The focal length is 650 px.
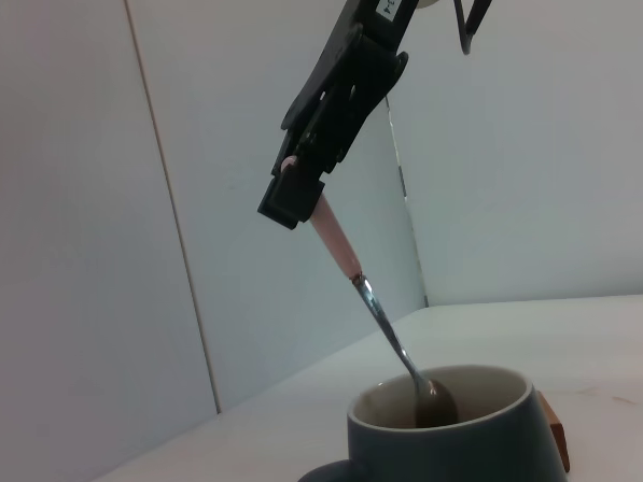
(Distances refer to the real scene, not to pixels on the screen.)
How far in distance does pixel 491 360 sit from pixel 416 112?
41.4 cm

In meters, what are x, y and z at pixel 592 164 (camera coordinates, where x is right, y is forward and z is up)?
(0.316, 0.772, 0.090)

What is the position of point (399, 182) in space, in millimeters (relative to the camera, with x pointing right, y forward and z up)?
(111, 937, 84)

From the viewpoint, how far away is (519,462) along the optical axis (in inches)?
9.84

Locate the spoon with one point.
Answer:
(373,311)

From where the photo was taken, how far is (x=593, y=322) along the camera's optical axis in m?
0.679

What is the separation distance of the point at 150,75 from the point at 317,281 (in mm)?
298

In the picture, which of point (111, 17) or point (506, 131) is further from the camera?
point (506, 131)

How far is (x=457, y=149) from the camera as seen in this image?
0.881 m

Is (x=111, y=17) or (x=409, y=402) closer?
(x=409, y=402)

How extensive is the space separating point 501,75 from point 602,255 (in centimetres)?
25.2

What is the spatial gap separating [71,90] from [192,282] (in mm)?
202

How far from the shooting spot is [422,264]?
3.109 feet

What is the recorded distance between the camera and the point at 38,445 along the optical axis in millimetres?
504

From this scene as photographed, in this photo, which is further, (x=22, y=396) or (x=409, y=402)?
(x=22, y=396)

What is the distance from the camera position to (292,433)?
54.3cm

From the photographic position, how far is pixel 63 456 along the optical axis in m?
0.517

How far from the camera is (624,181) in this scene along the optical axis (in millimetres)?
753
